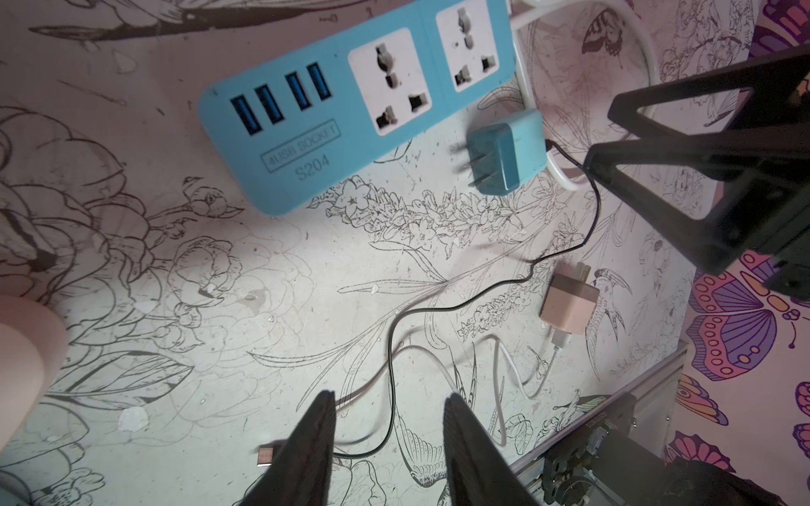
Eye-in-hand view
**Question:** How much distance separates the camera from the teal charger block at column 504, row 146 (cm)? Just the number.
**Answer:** 17.5

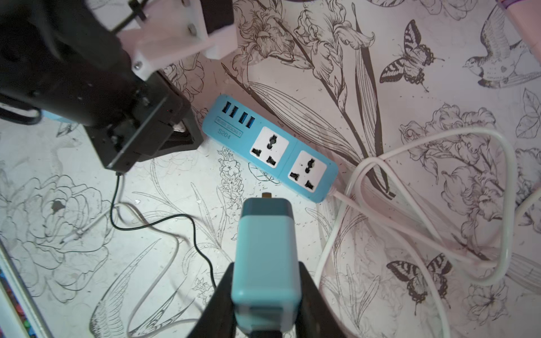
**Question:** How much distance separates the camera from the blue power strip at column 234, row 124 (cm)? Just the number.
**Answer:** 21.2

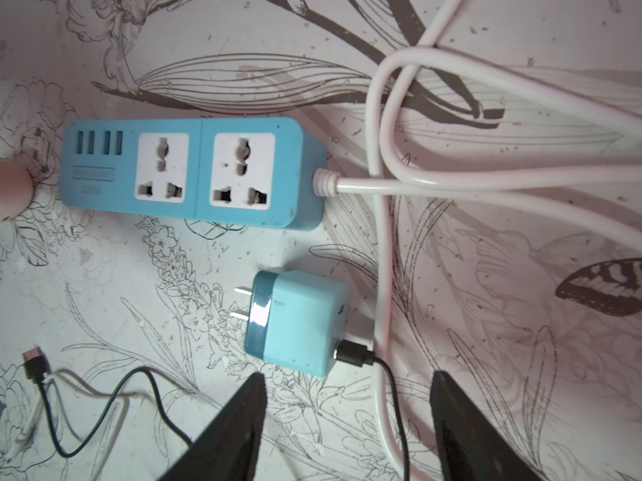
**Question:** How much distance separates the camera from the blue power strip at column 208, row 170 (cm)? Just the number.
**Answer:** 13.6

